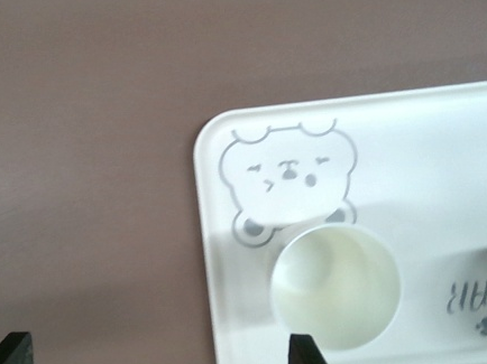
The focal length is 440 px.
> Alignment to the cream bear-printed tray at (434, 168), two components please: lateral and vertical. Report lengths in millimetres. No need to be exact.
right 196 mm / up 66 mm
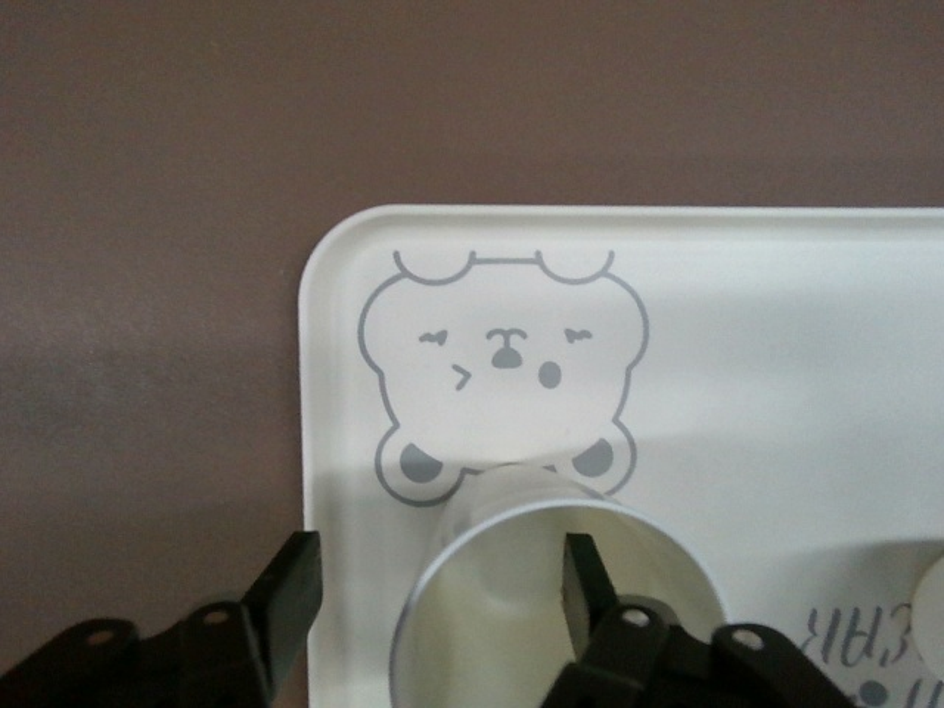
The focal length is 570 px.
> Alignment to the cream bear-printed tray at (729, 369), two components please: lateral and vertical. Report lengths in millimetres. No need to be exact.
right 104 mm / up 55 mm
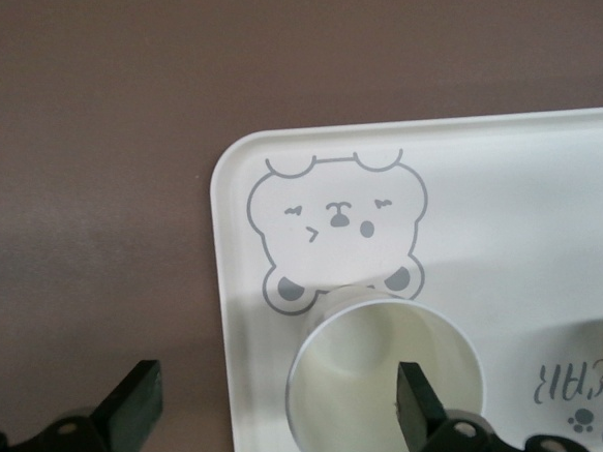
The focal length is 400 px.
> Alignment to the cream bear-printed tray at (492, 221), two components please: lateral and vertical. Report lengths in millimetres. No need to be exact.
right 121 mm / up 62 mm
